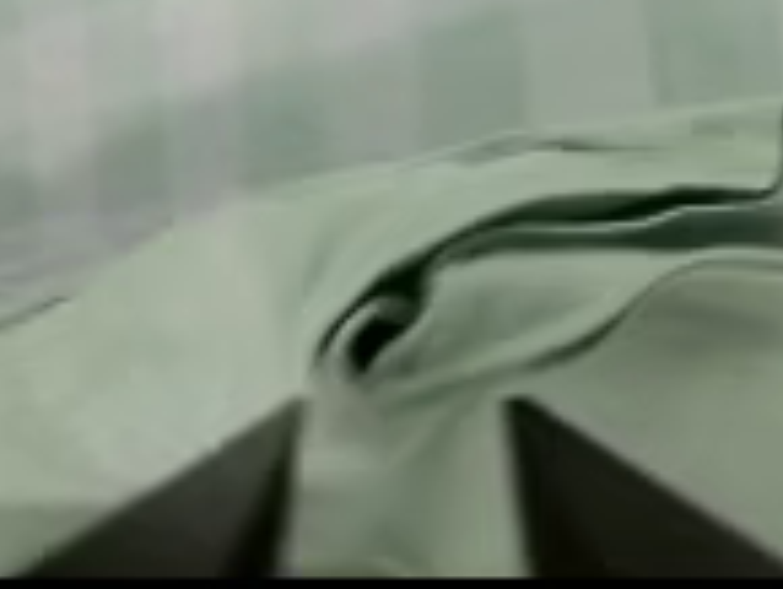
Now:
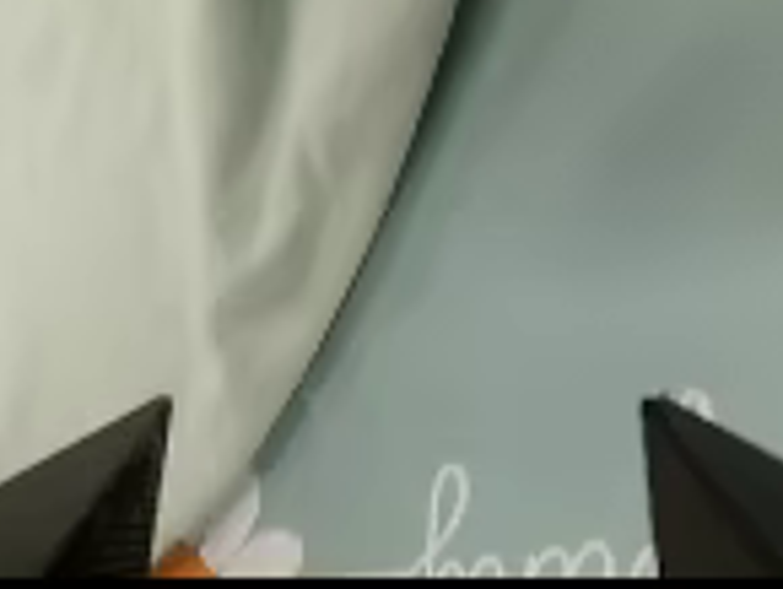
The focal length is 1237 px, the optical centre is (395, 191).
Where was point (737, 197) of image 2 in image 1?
out of view
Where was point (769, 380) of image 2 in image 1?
out of view
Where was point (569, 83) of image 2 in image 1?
out of view
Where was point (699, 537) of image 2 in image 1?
on the gripper
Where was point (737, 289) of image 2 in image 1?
out of view
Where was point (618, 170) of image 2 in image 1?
out of view
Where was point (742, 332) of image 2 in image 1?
out of view
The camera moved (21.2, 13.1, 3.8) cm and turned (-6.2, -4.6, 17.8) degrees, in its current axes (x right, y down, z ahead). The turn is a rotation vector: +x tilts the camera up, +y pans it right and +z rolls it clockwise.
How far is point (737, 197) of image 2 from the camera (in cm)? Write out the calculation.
In image 1: out of view, so can't triangulate
Depth: about 22.0 cm
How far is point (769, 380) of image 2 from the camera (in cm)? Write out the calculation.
In image 1: out of view, so can't triangulate
Depth: about 22.6 cm
